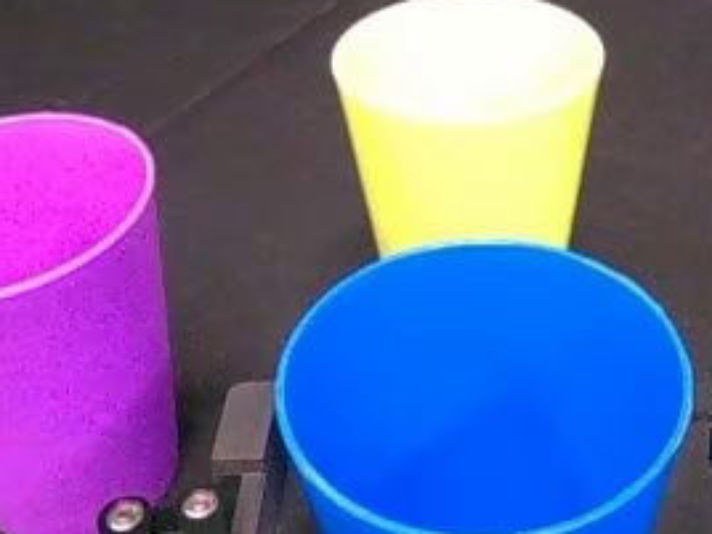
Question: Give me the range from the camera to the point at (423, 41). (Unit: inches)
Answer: 10.6 inches.

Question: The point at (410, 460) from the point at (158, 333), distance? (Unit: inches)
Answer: 2.4 inches.

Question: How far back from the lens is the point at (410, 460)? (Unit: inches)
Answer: 8.3 inches.

